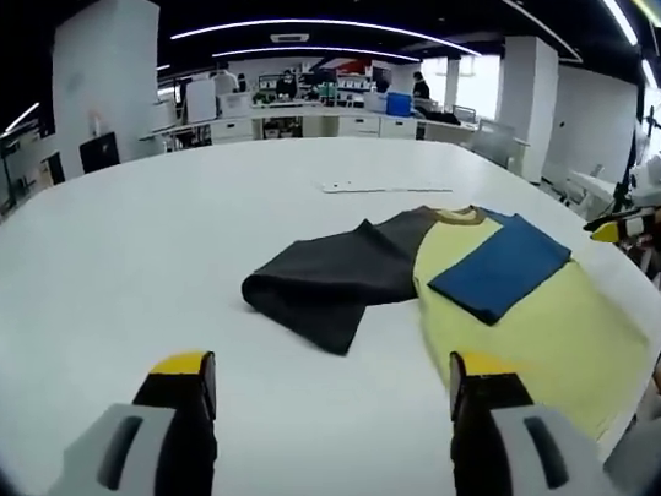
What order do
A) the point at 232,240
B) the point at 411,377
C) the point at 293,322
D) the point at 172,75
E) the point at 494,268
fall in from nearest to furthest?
the point at 411,377, the point at 293,322, the point at 494,268, the point at 232,240, the point at 172,75

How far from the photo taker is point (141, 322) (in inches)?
8.27

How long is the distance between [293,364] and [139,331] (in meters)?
0.165

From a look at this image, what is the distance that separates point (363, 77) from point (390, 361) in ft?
21.619

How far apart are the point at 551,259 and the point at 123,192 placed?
973 mm

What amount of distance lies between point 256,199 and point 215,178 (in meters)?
0.195

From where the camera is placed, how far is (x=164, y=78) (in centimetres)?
432.8

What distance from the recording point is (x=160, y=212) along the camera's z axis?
1.373ft

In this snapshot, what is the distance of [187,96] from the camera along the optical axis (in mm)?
1722

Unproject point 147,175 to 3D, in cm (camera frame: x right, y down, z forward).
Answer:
(-57.2, -22.5, 64.0)

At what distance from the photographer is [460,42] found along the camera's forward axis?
3.894 meters

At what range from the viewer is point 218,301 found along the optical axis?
0.810 ft

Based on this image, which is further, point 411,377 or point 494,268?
point 494,268

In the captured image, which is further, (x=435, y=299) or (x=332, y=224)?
(x=332, y=224)

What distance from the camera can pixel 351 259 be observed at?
306mm

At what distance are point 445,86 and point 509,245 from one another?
662.6 centimetres

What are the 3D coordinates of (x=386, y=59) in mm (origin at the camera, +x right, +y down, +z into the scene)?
(1536, -5108, 5531)

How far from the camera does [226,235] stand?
1.158ft

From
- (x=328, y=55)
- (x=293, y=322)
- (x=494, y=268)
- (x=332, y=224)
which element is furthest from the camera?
(x=328, y=55)

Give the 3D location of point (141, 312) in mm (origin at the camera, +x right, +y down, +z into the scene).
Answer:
(-206, 72, 221)

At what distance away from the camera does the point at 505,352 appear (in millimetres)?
191

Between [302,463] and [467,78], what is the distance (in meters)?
6.867

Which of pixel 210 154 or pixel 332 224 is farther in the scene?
pixel 210 154
